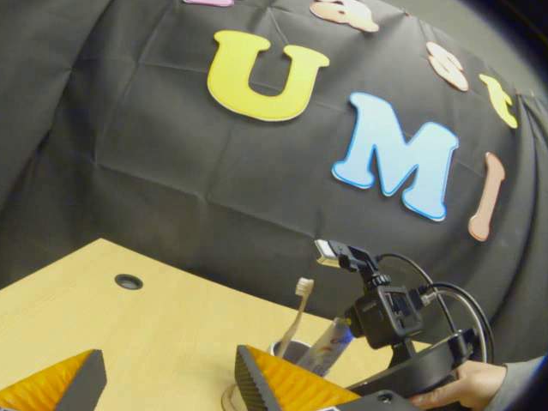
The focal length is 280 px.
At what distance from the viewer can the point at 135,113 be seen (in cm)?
73.0

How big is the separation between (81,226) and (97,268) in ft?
1.206

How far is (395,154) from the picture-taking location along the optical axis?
0.822 m

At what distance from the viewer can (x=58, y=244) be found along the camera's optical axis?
0.673m

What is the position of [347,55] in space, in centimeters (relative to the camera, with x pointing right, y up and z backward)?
(32.4, 59.7, -83.4)

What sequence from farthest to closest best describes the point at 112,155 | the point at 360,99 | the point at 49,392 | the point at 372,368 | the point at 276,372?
the point at 360,99 → the point at 112,155 → the point at 372,368 → the point at 276,372 → the point at 49,392

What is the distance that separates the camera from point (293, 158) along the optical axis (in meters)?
0.794

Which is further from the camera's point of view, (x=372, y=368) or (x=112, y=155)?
(x=112, y=155)

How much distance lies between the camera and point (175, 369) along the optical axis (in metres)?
0.274

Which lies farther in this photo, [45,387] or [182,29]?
[182,29]

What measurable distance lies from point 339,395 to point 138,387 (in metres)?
0.254

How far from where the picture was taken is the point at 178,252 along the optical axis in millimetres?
735

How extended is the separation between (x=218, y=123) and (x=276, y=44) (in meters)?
0.416

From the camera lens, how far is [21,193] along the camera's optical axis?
2.080ft

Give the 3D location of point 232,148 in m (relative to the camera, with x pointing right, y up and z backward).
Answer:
(-0.110, 0.184, -0.770)

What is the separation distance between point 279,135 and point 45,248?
86.2 cm

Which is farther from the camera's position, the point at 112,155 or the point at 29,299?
the point at 112,155

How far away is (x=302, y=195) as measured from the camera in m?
0.793

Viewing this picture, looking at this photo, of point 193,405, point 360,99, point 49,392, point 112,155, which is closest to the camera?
point 49,392

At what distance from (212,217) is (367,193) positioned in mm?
477

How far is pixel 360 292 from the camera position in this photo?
2.652 ft

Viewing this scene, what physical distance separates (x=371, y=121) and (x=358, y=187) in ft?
0.818

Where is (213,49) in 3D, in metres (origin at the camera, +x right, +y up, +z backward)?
(-0.145, 0.598, -0.778)
